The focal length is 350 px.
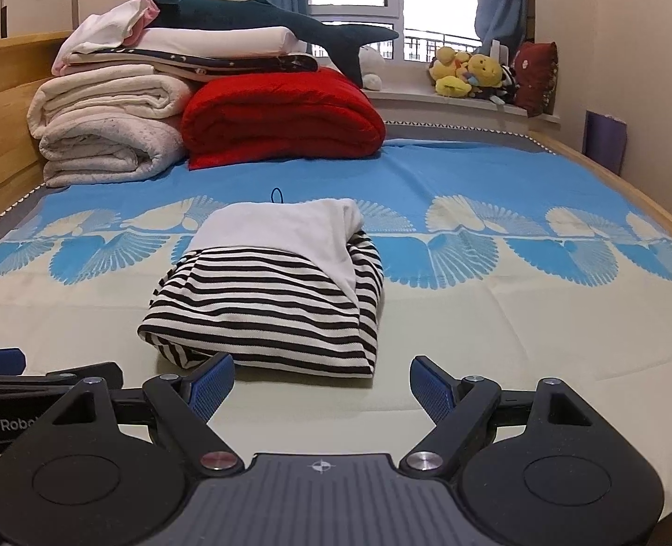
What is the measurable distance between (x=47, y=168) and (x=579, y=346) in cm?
145.5

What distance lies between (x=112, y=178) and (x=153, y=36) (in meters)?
0.479

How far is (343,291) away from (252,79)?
76.7cm

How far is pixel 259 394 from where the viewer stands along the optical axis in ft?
1.056

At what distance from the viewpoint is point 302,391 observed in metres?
0.325

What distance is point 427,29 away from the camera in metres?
1.818

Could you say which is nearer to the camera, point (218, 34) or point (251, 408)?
point (251, 408)

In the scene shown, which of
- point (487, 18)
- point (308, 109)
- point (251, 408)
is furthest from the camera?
point (487, 18)

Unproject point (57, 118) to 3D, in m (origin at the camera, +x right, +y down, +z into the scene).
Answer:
(-0.896, -0.508, 0.782)

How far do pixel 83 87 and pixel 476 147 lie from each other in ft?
4.391

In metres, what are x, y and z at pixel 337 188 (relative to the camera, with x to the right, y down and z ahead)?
(0.003, -0.191, 0.777)

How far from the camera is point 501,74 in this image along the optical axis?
4.281ft

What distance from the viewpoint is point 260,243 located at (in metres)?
0.415

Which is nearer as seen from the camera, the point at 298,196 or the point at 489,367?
the point at 489,367

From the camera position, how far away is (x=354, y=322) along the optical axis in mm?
349

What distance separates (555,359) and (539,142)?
134.4cm

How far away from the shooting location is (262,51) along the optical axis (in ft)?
2.753

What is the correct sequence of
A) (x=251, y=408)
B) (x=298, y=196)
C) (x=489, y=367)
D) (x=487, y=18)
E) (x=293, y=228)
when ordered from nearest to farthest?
(x=251, y=408)
(x=489, y=367)
(x=293, y=228)
(x=298, y=196)
(x=487, y=18)

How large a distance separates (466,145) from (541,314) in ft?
2.836

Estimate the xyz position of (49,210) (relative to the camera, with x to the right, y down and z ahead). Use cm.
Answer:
(-80.2, -18.0, 72.9)

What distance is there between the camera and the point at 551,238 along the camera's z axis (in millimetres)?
600

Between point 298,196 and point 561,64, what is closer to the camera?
point 298,196

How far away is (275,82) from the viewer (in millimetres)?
827
